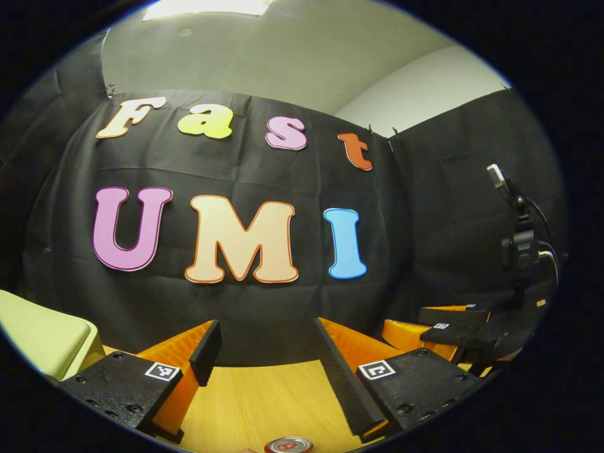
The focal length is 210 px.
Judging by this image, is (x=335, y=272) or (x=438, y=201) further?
(x=438, y=201)

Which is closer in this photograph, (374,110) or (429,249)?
(429,249)

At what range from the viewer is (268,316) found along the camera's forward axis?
0.522m

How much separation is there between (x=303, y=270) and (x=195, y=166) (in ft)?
1.717

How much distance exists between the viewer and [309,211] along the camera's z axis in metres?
0.686

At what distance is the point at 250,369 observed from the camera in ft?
1.425

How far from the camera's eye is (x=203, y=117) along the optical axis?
619mm

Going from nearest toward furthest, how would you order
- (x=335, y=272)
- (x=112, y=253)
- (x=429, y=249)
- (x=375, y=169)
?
1. (x=112, y=253)
2. (x=335, y=272)
3. (x=429, y=249)
4. (x=375, y=169)

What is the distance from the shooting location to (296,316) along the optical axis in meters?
0.554

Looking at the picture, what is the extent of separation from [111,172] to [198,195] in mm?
352

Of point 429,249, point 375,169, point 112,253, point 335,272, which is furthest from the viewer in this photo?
point 375,169

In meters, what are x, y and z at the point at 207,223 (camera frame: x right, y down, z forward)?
(-0.270, -0.012, 0.525)

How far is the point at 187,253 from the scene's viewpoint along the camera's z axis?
18.81 inches

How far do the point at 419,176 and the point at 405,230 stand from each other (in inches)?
13.80

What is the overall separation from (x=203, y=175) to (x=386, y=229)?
2.455 ft

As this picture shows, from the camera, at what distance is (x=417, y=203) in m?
0.883

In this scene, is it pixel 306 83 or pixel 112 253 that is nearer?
pixel 112 253

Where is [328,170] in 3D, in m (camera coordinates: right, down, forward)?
(0.116, -0.261, 0.788)

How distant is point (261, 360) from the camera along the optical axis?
47.0 centimetres

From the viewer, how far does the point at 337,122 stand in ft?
3.107

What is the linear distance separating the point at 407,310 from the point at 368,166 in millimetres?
791

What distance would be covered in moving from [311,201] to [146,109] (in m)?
0.848

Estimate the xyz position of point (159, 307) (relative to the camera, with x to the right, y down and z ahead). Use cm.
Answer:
(-38.1, 26.1, 40.0)
